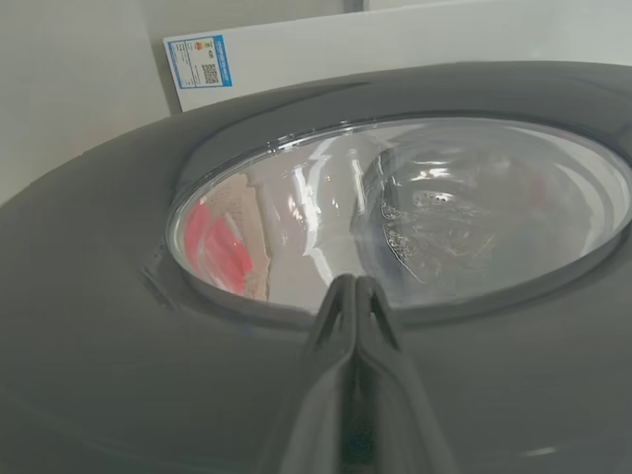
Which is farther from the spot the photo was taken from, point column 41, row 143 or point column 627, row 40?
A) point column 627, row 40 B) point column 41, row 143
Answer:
B
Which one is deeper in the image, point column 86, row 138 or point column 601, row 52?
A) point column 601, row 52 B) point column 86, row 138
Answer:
B
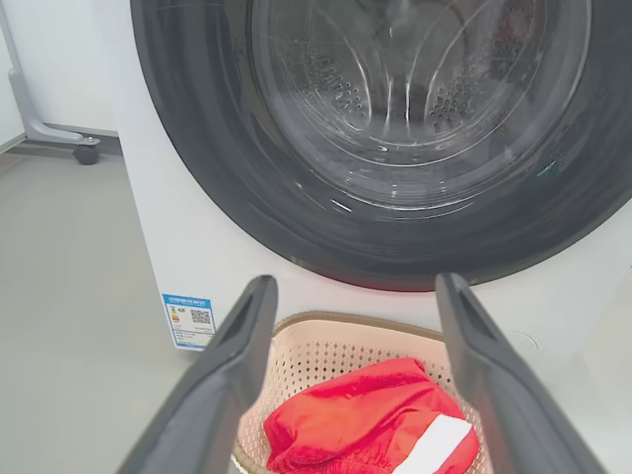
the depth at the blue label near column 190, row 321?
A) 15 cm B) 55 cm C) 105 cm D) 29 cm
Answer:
B
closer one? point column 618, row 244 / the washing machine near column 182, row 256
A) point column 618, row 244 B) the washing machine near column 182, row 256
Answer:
A
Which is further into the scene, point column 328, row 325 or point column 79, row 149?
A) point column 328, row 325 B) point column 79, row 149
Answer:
B
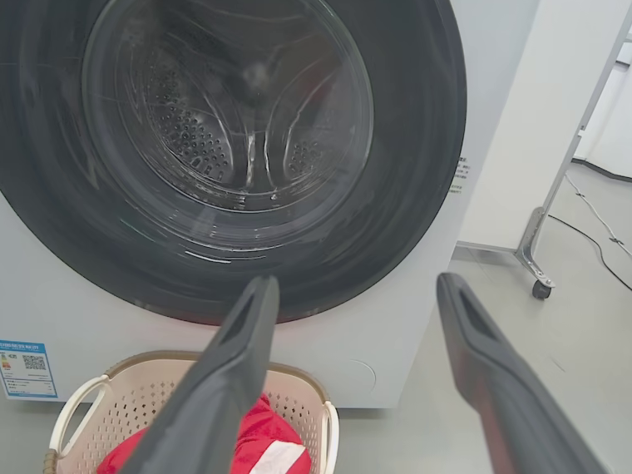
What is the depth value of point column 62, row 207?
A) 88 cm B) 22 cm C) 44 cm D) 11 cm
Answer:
C
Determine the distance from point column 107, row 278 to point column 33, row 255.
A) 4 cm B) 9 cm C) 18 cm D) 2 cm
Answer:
B
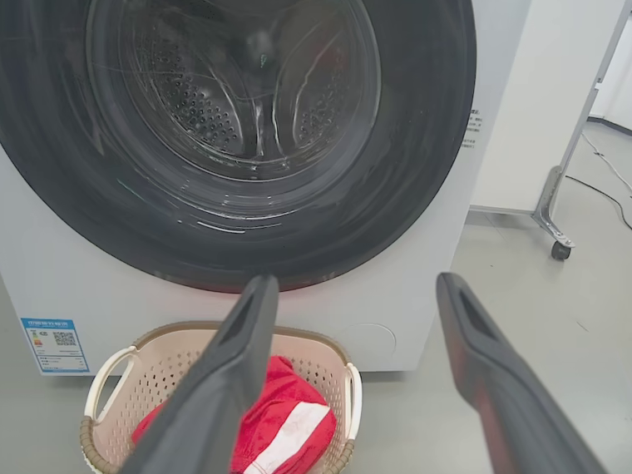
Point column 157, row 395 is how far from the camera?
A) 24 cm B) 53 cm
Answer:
B
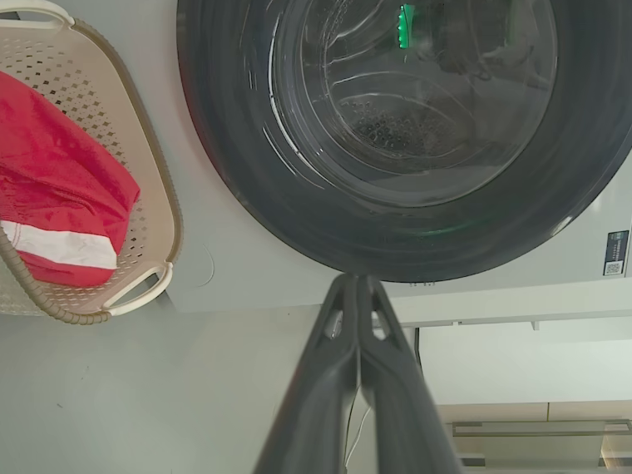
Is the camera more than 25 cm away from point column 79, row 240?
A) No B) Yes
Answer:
B
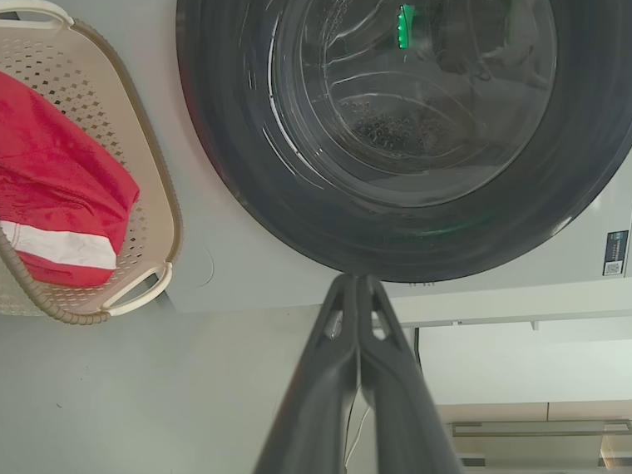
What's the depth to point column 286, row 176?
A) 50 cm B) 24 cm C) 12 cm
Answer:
A
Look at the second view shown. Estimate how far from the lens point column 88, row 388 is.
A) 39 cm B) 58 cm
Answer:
B
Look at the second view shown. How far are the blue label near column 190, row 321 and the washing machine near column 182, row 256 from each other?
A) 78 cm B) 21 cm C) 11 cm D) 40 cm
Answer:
C
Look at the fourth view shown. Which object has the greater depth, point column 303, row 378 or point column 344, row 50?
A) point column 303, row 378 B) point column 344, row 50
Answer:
A
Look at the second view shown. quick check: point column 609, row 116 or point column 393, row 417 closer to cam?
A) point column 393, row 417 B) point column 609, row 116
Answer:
B
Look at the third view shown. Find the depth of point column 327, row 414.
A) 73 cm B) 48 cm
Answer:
B
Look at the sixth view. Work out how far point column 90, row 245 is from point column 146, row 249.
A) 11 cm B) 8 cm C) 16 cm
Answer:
B
